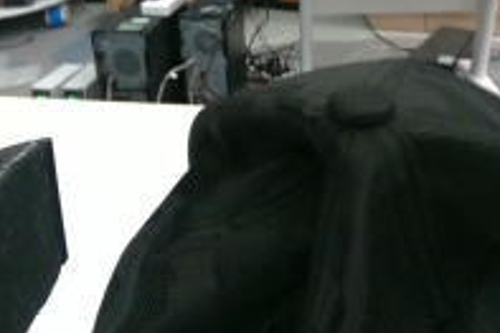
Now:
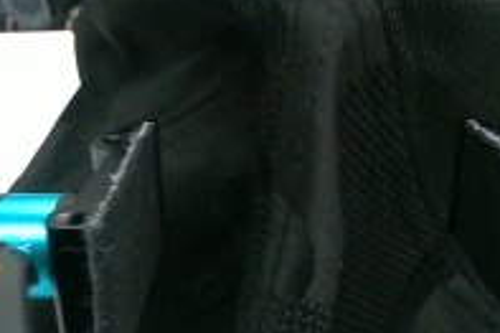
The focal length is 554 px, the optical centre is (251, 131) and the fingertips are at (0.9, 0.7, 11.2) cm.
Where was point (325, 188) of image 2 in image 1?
[357, 265]
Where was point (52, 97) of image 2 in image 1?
[148, 158]
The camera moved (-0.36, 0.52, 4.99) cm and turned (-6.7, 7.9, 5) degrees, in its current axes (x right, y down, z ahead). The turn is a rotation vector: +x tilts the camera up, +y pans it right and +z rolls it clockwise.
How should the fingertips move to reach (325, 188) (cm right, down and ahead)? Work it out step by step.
Same point in image 1: (357, 265)
Lens distortion: small
Corrected for the turn = (357, 265) rotated by (6.7, -7.9, -5) degrees = (286, 190)
Disparity in x = 286 - 325 = -39 px
Pixels from centre = 286 - 251 = 35 px
Depth = (focal length × move right - pixels from centre × move ahead) / disparity = (554 × (-0.36) - 35 × 4.99) / (-39) = (-199.44 - 174.65) / (-39) = -374.09 / (-39) = 9.6 cm
Right of the camera = (x - centre x) × depth / focal length = (325 - 251) × 9.6 / 554 = 1.3 cm
Down from the camera = (y - centre y) × depth / focal length = (188 - 131) × 9.6 / 554 = 1.0 cm
From the fingertips = (right, down, depth) - fingertips = (1.3, 1.0, 9.6) - (0.9, 0.7, 11.2) = (0.4, 0.3, -1.6) cm
Between the fingers? yes
